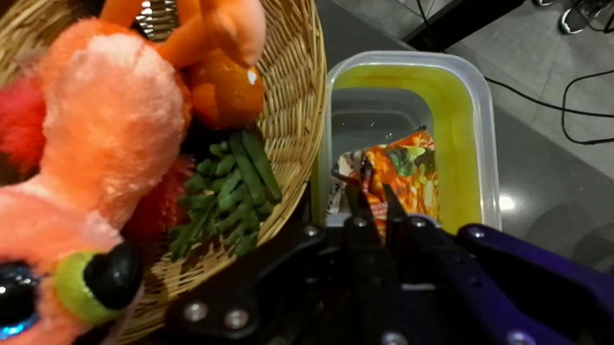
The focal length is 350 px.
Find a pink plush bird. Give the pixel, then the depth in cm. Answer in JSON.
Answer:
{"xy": [115, 124], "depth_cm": 14.5}

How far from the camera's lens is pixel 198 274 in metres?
0.195

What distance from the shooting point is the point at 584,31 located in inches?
63.07

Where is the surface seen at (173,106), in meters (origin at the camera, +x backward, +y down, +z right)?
(-0.160, -0.030, -0.061)

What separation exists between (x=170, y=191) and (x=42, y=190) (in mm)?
57

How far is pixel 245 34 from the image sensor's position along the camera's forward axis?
0.428 feet

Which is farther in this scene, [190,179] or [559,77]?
[559,77]

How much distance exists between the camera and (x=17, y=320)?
106 millimetres

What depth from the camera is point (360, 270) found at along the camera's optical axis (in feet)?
0.307

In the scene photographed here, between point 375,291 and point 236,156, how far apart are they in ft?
0.418

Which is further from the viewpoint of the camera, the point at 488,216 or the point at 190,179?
the point at 488,216

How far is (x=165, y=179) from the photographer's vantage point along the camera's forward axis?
0.598 feet

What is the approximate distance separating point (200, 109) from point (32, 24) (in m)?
0.101

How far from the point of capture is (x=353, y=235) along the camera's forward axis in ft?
0.390

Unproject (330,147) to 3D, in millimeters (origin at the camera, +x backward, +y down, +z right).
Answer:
(-215, -16, 14)

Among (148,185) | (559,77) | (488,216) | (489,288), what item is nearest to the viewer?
(489,288)

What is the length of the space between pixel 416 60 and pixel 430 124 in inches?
2.88

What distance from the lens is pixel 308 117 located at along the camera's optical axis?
0.209 metres

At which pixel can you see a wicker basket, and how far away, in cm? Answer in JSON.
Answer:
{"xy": [293, 95], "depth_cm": 22.1}
